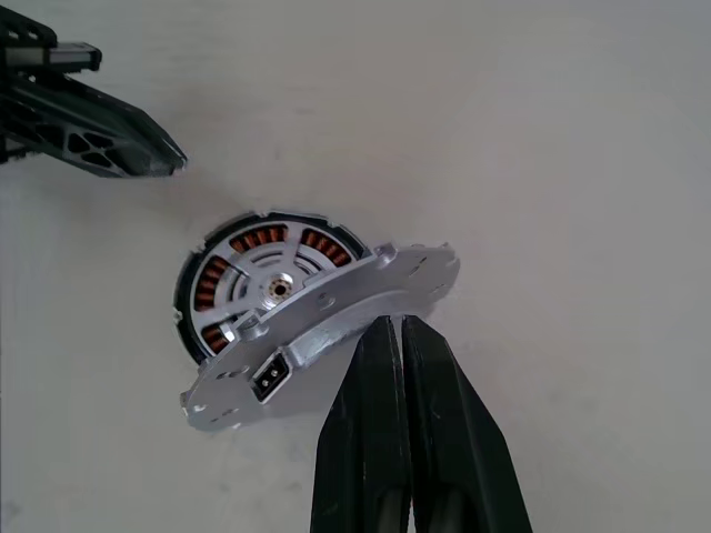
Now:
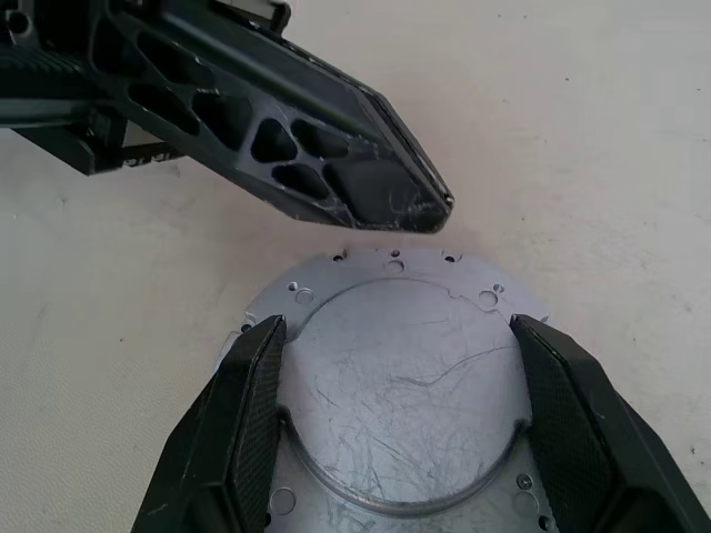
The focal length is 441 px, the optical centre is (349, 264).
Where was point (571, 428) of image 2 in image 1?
on the gripper
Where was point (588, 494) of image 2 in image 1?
on the gripper
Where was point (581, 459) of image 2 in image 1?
on the gripper
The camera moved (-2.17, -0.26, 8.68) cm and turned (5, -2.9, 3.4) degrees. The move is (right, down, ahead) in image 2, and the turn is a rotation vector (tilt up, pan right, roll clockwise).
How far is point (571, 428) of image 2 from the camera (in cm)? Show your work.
Same point in image 1: it moves with the camera, so can't triangulate
Depth by eye ≈ 7.3 cm
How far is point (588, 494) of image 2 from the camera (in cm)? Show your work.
Same point in image 1: it moves with the camera, so can't triangulate
Depth by eye ≈ 6.7 cm
